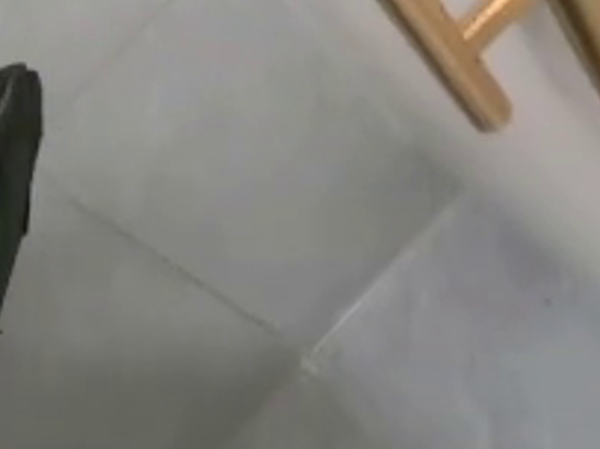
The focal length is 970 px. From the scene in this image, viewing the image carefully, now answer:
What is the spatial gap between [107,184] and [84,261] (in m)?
0.069

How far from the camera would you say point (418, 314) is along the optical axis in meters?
0.879

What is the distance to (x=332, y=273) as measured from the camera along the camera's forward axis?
86.7 cm

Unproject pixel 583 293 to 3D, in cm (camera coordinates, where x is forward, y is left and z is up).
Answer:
(79.8, -23.4, -5.6)

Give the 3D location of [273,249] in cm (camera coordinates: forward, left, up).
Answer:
(81.7, 2.1, -1.9)

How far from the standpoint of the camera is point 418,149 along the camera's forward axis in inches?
32.19

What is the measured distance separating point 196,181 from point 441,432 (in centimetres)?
29.8

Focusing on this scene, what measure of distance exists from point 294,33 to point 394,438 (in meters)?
0.366

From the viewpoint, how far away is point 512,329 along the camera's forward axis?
2.694ft

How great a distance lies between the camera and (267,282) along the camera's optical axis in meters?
0.838

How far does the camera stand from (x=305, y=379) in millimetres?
918

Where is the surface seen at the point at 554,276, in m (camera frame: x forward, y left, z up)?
(0.819, -0.215, -0.042)

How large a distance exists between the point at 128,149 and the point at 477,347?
0.347 metres

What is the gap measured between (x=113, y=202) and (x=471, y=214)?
1.113 ft

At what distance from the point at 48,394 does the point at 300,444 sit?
0.232m

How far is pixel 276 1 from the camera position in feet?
2.183

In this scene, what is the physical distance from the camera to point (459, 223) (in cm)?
88.4

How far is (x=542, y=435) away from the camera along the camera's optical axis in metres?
0.776
